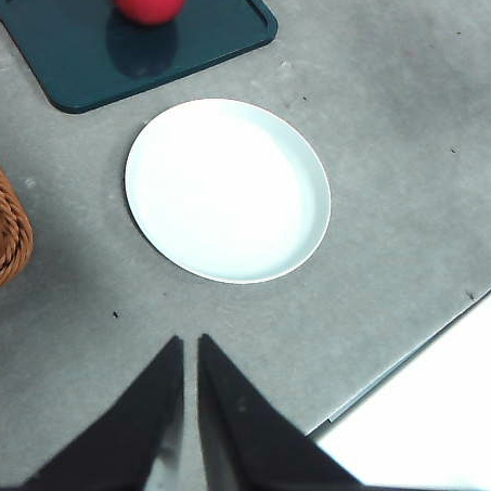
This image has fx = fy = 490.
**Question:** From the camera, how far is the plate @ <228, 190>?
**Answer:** 0.450 m.

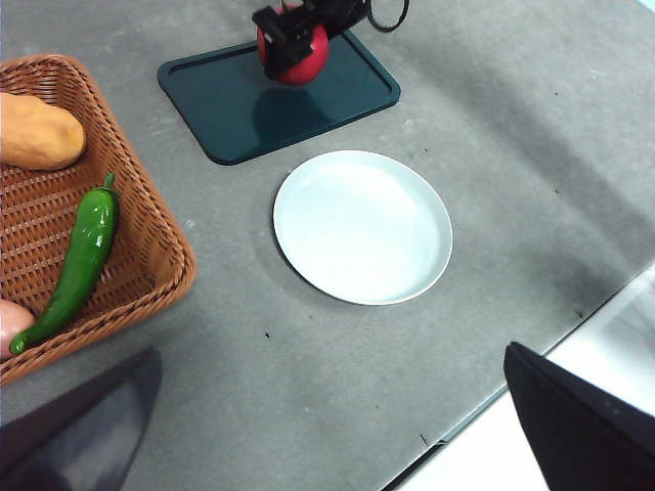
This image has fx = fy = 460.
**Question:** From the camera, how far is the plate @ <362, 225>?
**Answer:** 0.488 m.

